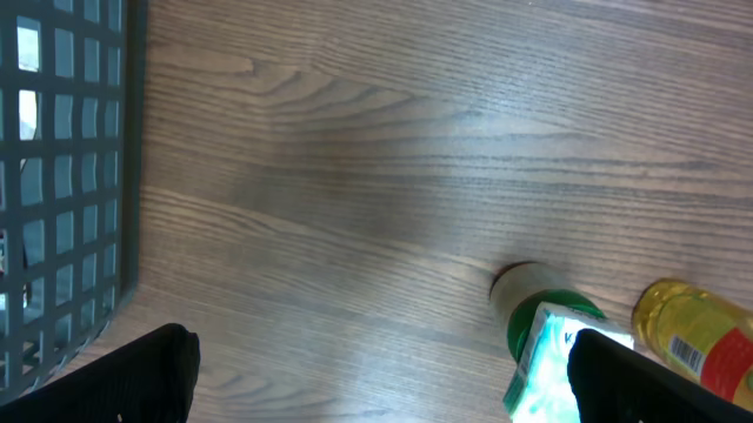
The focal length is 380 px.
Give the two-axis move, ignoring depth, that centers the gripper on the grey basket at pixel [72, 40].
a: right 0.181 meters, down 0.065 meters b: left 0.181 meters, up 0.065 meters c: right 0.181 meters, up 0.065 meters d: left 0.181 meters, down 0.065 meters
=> b
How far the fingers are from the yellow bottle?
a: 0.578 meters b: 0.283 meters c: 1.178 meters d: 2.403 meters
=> b
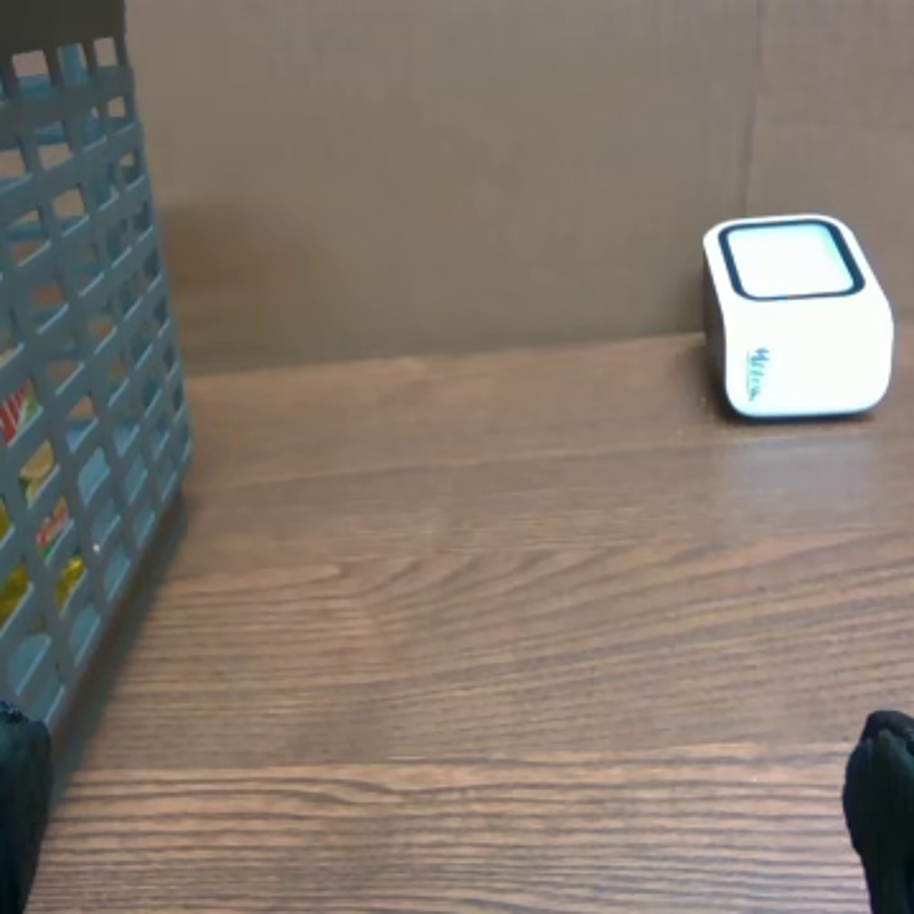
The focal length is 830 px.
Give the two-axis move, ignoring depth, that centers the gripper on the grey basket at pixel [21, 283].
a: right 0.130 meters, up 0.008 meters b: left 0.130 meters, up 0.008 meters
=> b
